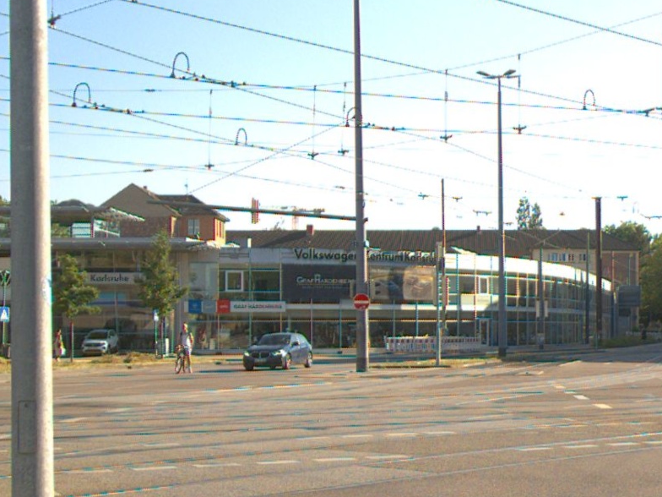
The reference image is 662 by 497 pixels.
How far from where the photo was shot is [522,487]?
529 inches

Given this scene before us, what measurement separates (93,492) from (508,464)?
478 cm

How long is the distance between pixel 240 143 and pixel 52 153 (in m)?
21.3

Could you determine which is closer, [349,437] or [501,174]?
[349,437]

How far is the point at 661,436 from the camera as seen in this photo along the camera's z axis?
19.0 meters

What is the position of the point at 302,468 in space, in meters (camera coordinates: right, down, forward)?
(-0.31, 2.35, 15.32)

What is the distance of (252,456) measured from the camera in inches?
674

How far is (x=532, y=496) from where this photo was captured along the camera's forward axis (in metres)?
12.8

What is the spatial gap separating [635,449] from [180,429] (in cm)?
782

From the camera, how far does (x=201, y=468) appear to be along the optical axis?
51.2ft

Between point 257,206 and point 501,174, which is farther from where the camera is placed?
point 501,174

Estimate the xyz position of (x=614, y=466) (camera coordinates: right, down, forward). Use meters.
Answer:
(3.17, 2.34, 15.01)

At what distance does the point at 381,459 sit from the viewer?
1633 centimetres

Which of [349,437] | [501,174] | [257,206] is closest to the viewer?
[349,437]

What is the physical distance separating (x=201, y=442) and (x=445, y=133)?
12.3 metres

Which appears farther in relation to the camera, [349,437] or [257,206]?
[257,206]

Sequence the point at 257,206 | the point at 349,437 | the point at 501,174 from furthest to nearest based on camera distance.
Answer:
the point at 501,174 → the point at 257,206 → the point at 349,437

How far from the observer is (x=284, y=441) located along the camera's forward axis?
19.3 meters

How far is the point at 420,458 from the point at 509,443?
2.35 m

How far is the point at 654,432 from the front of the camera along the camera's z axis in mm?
19976

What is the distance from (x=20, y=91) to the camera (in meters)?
8.58

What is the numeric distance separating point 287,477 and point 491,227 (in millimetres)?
48212

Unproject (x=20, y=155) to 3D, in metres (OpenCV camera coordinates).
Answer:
(-1.84, -0.52, 8.51)
